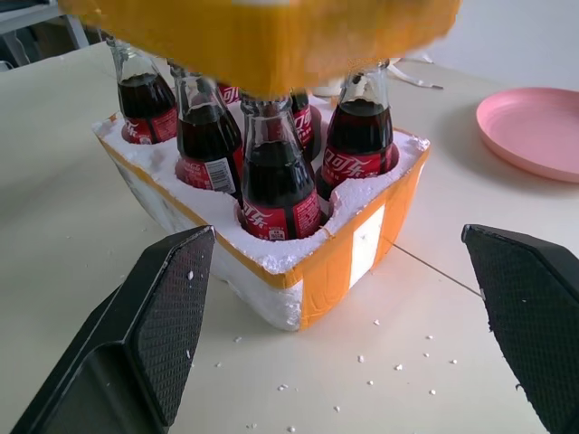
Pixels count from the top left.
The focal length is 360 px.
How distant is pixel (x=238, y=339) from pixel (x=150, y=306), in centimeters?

22.3 cm

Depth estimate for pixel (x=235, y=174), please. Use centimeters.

26.6 cm

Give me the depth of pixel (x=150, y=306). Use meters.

0.063 m

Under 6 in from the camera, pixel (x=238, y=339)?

No

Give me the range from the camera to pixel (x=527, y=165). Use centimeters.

38.0 cm

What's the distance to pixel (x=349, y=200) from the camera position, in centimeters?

23.4 cm

